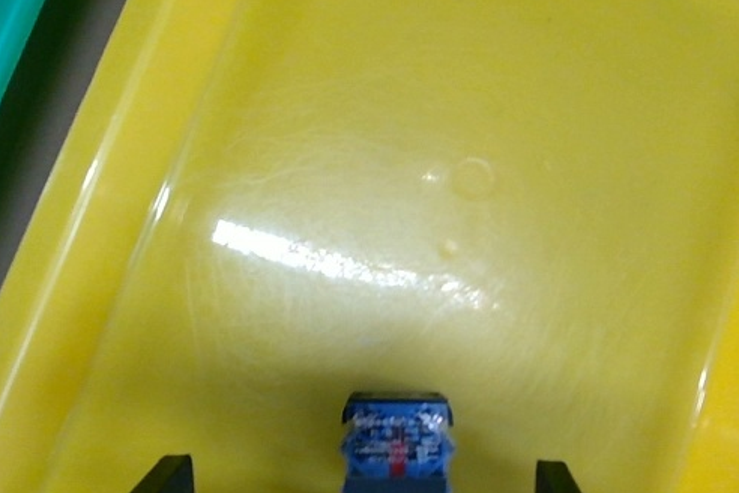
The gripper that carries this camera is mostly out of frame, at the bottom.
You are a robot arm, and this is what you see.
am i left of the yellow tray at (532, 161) Yep
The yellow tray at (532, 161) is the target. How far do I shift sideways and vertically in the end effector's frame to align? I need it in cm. Right by 5.9 centimetres, then up by 9.1 centimetres
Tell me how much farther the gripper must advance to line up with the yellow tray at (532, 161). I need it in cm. 7.1 centimetres
